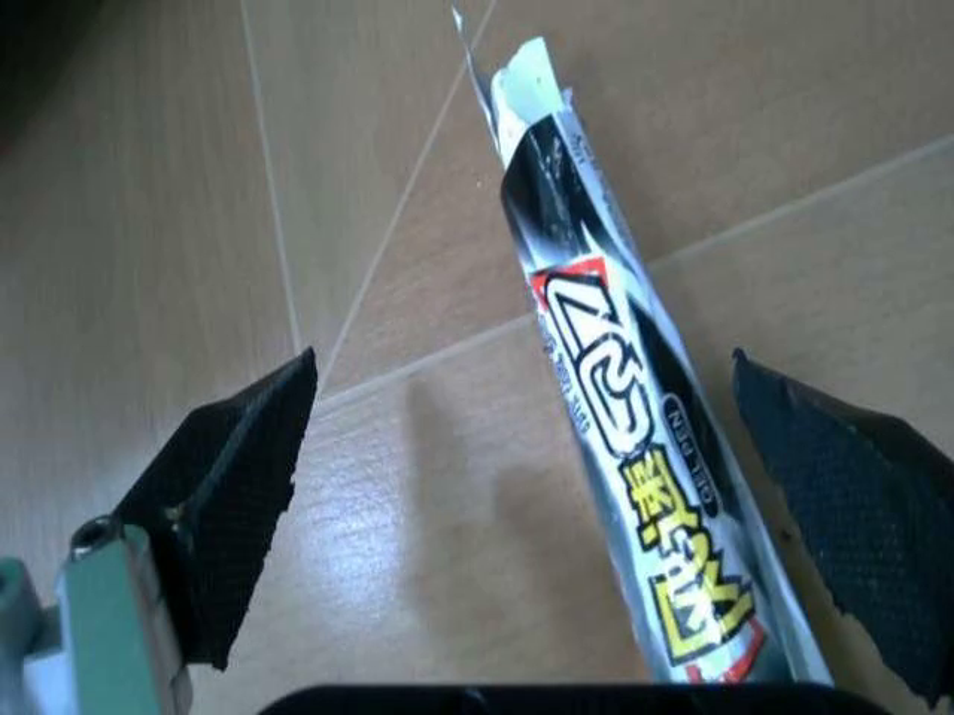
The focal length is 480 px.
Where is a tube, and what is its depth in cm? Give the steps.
Position in the image: (634, 431)
Edge pixels: (568, 412), (689, 359)
Apparent size = √((689 − 568)² + (412 − 359)²) = 132 px
Actual size ≈ 3.5 cm
Depth = focal length × actual size / apparent size = 480 × 3.5 / 132 = 12.7 cm
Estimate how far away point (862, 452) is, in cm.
7.8
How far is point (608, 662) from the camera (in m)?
0.15
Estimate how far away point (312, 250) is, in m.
0.18
